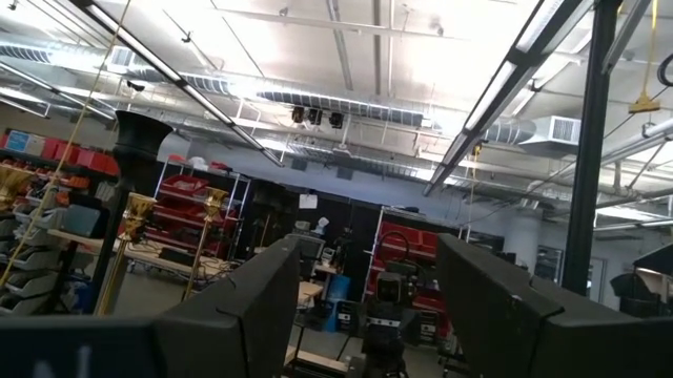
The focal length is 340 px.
lateral move to align with the gold holder near (141, 204) (cm): left: 20.8
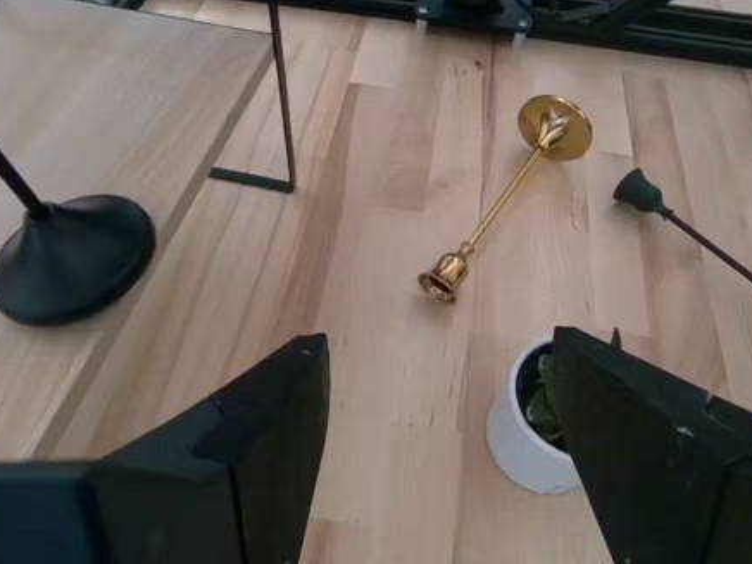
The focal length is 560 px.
lateral move to align with the thin black leg near (283, 104) (cm): left: 9.2
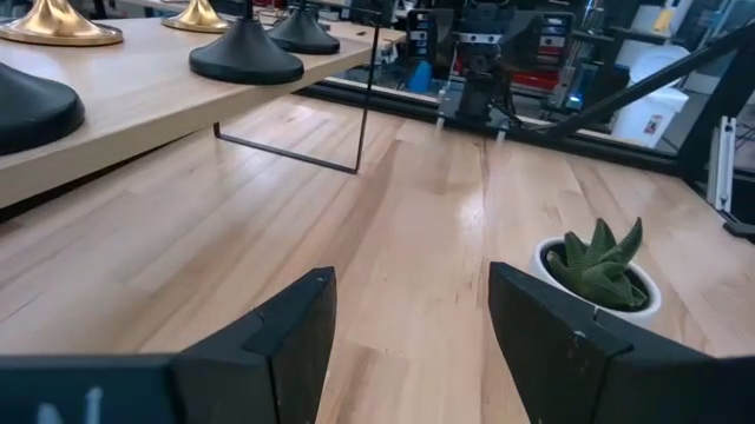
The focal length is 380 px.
lateral move to align with the small white pot near (645, 316) (cm): right: 14.5
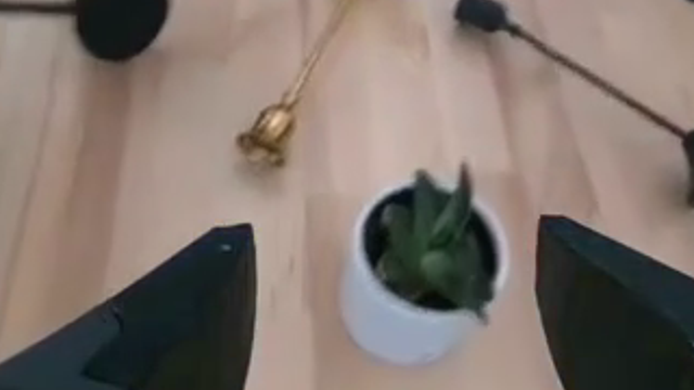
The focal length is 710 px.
lateral move to align with the small white pot near (406, 332) (cm): right: 2.2
